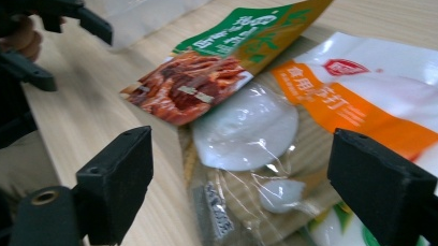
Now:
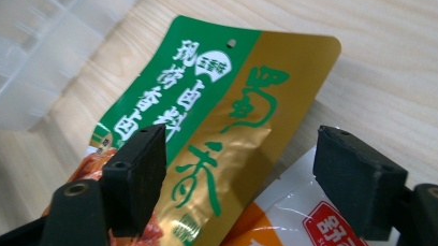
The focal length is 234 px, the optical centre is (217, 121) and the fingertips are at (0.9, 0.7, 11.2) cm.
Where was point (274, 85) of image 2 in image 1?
[304, 14]
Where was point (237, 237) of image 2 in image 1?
[286, 65]
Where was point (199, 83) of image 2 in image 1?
[254, 27]
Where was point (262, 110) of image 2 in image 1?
[297, 22]
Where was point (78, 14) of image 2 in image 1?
out of view
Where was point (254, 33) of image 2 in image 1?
[288, 6]
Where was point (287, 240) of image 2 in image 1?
[313, 69]
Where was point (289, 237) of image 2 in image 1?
[314, 69]
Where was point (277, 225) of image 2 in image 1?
[307, 64]
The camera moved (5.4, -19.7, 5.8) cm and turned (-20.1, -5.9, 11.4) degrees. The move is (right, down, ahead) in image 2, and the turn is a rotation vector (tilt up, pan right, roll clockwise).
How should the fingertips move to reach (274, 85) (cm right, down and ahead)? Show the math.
Match in image 1: (304, 14)
Lens distortion: small
Corrected for the turn = (304, 14) rotated by (20.1, 5.9, -11.4) degrees = (323, -146)
Parallax in y = -146 - 85 = -231 px
Pixels from centre = -146 - 121 = -267 px
Depth = (focal length * move down - pixels from centre * move ahead) / parallax = (234 * (-19.7) - (-267) * 5.8) / (-231) = (-4609.8 - (-1548.6)) / (-231) = -3061.2 / (-231) = 13.3 cm
Right of the camera = (x - centre x) * depth / focal length = (274 - 217) * 13.3 / 234 = 3.2 cm
Down from the camera = (y - centre y) * depth / focal length = (85 - 121) * 13.3 / 234 = -2.0 cm
Offset = (right, down, depth) - fingertips = (3.2, -2.0, 13.3) - (0.9, 0.7, 11.2) = (2.3, -2.7, 2.1) cm
Between the fingers? no
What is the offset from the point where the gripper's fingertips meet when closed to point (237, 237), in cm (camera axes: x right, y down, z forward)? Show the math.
Match in image 1: (286, 65)
Lens distortion: small
Corrected for the turn = (286, 65) rotated by (20.1, 5.9, -11.4) degrees = (304, -58)
Parallax in y = -58 - 237 = -295 px
Pixels from centre = -58 - 121 = -179 px
Depth = (focal length * move down - pixels from centre * move ahead) / parallax = (234 * (-19.7) - (-179) * 5.8) / (-295) = (-4609.8 - (-1038.2)) / (-295) = -3571.6 / (-295) = 12.1 cm
Right of the camera = (x - centre x) * depth / focal length = (237 - 217) * 12.1 / 234 = 1.0 cm
Down from the camera = (y - centre y) * depth / focal length = (237 - 121) * 12.1 / 234 = 6.0 cm
Offset = (right, down, depth) - fingertips = (1.0, 6.0, 12.1) - (0.9, 0.7, 11.2) = (0.1, 5.3, 0.9) cm
Between the fingers? no
